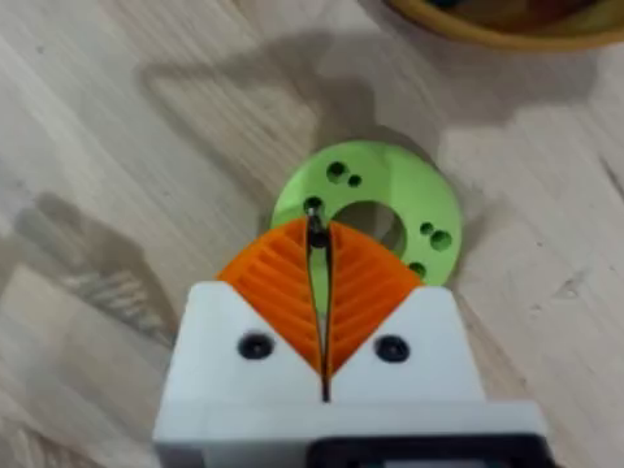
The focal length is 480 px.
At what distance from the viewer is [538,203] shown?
23.2 cm

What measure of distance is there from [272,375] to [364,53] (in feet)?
0.49

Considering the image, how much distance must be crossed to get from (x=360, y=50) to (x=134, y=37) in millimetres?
102

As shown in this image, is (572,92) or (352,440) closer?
(352,440)

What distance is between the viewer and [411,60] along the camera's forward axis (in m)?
0.21

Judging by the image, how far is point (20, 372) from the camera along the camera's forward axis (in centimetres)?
27.1

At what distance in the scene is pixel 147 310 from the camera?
0.26 metres

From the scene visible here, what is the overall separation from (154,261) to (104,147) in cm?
6.2

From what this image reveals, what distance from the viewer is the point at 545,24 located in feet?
0.65

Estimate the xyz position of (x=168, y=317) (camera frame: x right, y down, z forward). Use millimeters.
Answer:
(-78, 45, 257)

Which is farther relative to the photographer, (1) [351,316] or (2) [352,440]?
(1) [351,316]

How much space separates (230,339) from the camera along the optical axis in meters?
0.14

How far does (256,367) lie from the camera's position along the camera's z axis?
0.417 ft

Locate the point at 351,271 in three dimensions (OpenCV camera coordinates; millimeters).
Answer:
(14, 13, 168)

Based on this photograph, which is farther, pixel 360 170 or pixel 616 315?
pixel 616 315

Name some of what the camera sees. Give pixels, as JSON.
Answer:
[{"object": "thin dark screw", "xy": [315, 233]}, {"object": "green disc", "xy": [372, 229]}]

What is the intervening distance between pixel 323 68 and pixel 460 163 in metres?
0.08

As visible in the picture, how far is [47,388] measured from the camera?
274mm
